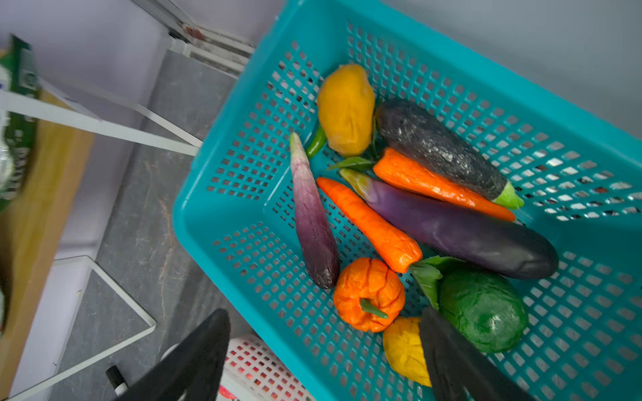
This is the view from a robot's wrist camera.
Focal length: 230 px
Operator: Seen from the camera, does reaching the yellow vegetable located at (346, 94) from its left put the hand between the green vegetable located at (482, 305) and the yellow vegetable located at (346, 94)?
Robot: no
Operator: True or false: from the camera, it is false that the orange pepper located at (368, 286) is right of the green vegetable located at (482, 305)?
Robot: true
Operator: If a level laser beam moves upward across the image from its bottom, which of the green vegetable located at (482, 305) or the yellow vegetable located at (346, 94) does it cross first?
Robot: the green vegetable
